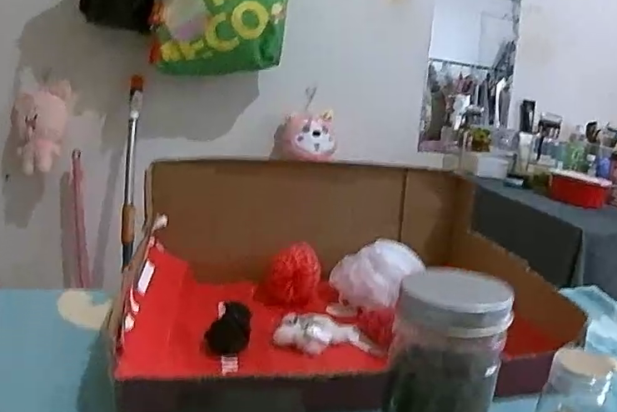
(1) If the photo were rotated 180 degrees, would the red pouf seen at column 291, row 272 be to the left or right of the tall dark jar?
Solution: right
(2) With the camera held level facing north, which way from centre lies the tall dark jar, west or east?
Solution: east
